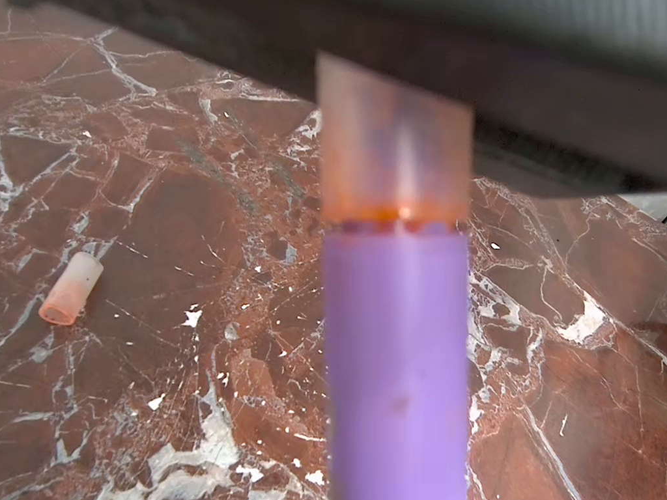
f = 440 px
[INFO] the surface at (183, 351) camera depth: 25.3 cm
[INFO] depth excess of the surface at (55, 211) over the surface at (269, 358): 4.1 cm
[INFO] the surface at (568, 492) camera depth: 23.3 cm
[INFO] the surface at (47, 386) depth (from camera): 23.1 cm
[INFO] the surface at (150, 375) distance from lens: 24.2 cm
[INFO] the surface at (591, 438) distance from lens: 25.9 cm
